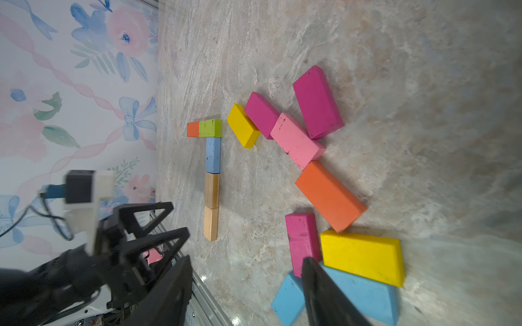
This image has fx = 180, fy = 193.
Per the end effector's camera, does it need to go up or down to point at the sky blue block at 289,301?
down
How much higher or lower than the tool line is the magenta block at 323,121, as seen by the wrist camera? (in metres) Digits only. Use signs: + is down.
-0.044
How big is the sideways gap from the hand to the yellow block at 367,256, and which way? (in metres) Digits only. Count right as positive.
0.093
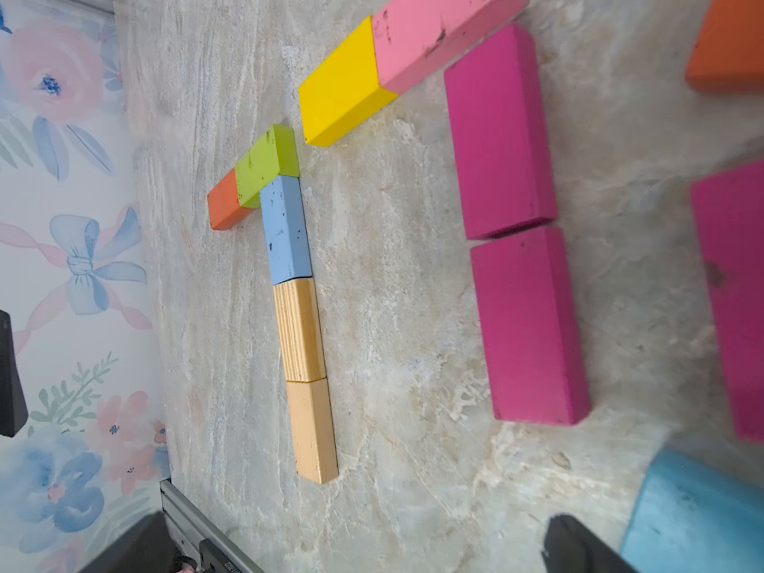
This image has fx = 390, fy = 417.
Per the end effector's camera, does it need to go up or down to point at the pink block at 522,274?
up
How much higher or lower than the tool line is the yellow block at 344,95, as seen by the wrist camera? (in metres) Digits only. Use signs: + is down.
-0.093
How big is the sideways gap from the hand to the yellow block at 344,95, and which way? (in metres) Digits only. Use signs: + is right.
-0.012
